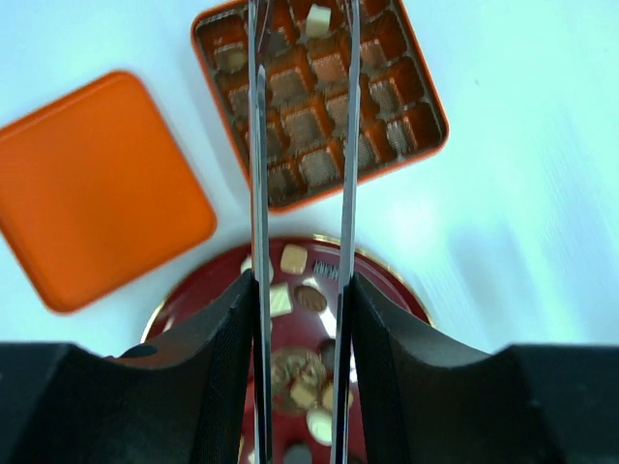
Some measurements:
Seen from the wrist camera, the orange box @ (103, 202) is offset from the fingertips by 7.8 inches to the left.
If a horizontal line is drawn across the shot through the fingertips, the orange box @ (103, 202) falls above it.
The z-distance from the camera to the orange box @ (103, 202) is 14.6 inches.
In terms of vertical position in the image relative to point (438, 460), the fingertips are further up.
